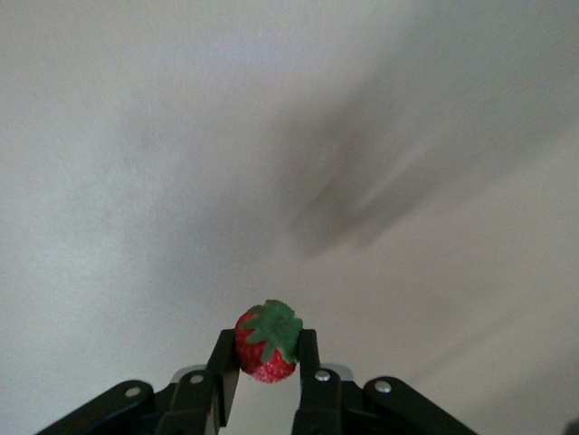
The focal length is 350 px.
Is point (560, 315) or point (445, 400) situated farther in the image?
point (445, 400)

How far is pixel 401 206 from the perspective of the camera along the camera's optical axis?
199 millimetres

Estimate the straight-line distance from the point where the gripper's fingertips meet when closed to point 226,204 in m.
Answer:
0.081

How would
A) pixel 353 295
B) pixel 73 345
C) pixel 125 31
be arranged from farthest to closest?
pixel 73 345 → pixel 353 295 → pixel 125 31

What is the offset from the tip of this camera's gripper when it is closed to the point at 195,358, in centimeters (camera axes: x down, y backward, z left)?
(4.3, -9.4, 6.0)

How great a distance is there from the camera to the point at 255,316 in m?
0.148

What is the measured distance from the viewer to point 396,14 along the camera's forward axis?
155 mm

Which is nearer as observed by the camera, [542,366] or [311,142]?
[311,142]

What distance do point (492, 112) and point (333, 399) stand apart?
0.156 m

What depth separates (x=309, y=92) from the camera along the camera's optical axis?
0.171 metres

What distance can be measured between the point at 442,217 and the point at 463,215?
0.012 metres

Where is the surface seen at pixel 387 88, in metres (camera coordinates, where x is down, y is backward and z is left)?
(-0.063, -0.169, -0.047)

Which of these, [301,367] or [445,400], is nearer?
[301,367]

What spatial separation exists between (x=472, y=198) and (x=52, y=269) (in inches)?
10.18

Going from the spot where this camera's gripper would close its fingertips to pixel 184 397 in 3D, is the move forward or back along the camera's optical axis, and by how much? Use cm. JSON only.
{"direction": "back", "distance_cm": 5.8}

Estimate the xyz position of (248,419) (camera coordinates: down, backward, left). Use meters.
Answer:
(0.169, -0.293, 0.037)

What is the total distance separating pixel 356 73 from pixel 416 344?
0.626ft

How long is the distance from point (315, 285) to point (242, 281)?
0.046 metres

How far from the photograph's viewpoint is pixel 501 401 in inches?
11.09

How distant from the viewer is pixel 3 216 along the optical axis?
202 mm

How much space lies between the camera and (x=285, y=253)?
0.703ft

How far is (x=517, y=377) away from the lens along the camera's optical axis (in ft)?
0.879

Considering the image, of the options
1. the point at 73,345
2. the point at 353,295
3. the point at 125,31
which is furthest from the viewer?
the point at 73,345

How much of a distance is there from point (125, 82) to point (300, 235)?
0.398 ft

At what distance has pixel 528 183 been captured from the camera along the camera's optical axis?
19.3 cm

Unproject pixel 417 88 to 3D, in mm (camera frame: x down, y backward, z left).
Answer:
(-63, -169, -61)

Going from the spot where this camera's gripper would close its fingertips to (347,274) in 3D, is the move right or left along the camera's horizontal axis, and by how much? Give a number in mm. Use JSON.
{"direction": "right", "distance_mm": 46}
